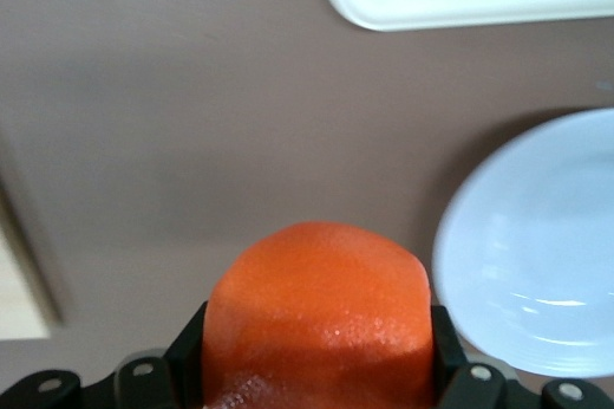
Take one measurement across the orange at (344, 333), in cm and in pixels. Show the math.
Actual size ≈ 6.3 cm
Edges: (203, 333), (431, 333)
Apparent size = 431 − 203 = 228 px
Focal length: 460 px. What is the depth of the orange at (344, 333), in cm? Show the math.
Distance from the camera = focal length × actual size / apparent size = 460 × 6.3 / 228 = 12.7 cm
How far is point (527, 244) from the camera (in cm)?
33.9
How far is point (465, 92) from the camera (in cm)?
31.1
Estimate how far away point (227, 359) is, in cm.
11.8
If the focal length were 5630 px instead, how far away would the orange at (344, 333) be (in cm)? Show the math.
Distance from the camera = focal length × actual size / apparent size = 5630 × 6.3 / 228 = 155.6 cm
